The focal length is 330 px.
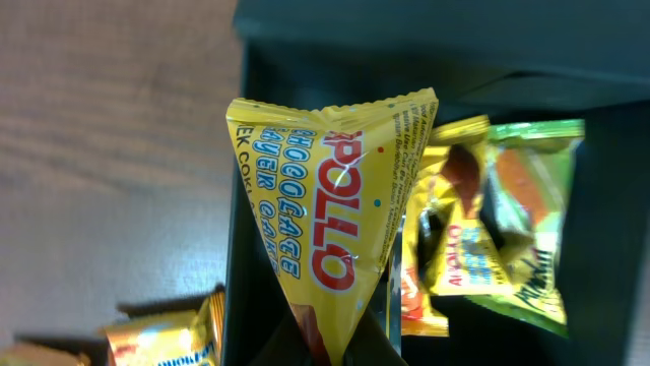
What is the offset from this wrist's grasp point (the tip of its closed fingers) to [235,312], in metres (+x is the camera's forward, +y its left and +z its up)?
(0.054, 0.041, -0.025)

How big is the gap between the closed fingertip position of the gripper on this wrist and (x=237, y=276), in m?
0.07

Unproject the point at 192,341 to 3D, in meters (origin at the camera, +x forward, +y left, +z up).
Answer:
(0.198, 0.082, -0.095)

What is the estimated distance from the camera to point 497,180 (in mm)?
202

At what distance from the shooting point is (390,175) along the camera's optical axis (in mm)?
73

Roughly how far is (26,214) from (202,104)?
0.436ft

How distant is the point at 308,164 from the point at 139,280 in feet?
0.66

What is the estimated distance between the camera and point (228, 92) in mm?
212

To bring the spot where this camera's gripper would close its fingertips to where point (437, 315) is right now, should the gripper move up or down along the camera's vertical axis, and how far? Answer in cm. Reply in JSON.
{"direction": "down", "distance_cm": 4.2}

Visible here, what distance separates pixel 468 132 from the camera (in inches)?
8.16

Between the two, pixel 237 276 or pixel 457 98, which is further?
pixel 457 98

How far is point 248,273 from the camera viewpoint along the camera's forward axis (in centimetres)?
17.9

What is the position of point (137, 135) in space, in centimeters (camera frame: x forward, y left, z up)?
(21.0, 12.2, 3.1)

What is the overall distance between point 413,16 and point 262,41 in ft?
0.21

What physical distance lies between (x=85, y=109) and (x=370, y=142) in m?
0.21

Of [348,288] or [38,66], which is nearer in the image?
[348,288]

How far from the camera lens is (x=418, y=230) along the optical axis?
0.20 meters

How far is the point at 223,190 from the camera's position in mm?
216

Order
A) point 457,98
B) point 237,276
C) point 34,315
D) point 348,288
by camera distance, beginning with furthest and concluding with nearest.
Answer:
point 34,315 → point 457,98 → point 237,276 → point 348,288

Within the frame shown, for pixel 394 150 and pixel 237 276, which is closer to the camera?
pixel 394 150

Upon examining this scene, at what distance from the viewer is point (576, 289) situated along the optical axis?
186 millimetres

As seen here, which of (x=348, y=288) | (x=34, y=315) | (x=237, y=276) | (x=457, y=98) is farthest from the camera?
(x=34, y=315)

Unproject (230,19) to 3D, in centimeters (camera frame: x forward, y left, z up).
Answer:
(20.8, 6.2, 10.4)

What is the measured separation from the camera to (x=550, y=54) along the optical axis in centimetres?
14.2

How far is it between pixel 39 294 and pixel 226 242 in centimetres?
12.7

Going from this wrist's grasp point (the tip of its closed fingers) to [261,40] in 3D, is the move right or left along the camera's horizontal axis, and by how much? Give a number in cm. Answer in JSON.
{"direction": "left", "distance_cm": 2.6}

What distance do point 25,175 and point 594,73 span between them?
0.32 metres
